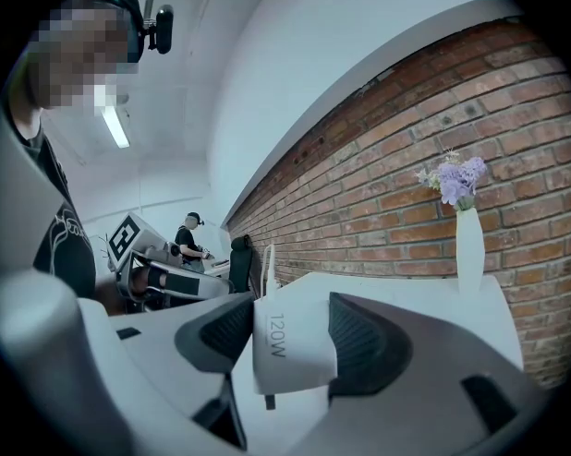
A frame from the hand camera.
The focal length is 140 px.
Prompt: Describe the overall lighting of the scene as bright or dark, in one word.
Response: Bright

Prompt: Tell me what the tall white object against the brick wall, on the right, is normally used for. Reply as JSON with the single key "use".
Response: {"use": "holding flowers"}

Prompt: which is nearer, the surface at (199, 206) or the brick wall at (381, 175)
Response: the brick wall at (381, 175)

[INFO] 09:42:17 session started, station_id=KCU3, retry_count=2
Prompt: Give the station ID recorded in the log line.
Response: Station ID KCU3

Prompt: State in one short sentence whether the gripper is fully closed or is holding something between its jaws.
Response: The gripper is partly open, with its jaws closed around a white object.

